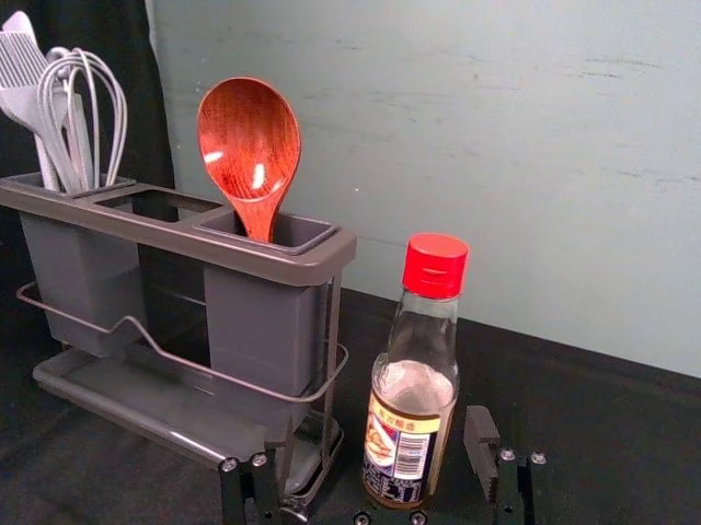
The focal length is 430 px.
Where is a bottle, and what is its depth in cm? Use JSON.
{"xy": [414, 374], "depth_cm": 21.9}
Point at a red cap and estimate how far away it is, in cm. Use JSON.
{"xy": [436, 256], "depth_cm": 19.4}
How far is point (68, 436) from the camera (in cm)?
29.5
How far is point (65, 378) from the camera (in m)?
0.322
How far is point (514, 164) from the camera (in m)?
0.675
